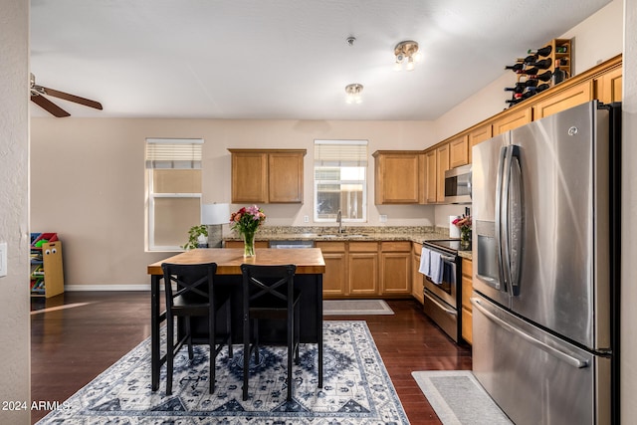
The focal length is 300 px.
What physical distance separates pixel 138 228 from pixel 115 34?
318cm

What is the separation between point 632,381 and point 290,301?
5.70 ft

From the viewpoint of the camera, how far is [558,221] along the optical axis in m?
1.52

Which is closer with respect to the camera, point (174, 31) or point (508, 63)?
point (174, 31)

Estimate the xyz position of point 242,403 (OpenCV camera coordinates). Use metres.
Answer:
(-0.52, 1.32, 2.06)

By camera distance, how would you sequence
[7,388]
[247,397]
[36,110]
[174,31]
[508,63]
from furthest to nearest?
[36,110]
[508,63]
[174,31]
[247,397]
[7,388]

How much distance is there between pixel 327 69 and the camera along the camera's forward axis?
10.4 ft

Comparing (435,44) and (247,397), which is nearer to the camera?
(247,397)

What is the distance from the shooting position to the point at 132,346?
2.93 metres

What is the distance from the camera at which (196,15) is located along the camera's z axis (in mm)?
2303

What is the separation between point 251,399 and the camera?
6.91ft

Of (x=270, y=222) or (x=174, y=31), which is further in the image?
(x=270, y=222)

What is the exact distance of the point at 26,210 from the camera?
47.4 inches

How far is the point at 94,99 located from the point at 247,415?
432cm

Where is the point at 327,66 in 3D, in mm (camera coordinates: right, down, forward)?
(98, -1516, 3105)

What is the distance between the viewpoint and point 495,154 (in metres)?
2.05

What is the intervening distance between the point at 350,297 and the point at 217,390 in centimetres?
244

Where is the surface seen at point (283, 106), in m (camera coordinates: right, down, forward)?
(-0.51, -1.52, 4.33)

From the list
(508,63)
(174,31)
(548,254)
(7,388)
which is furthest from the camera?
(508,63)

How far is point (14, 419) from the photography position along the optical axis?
1.13 metres

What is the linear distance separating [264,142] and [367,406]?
4.03 metres

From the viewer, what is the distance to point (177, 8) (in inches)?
87.6

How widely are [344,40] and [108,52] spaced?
2231 millimetres
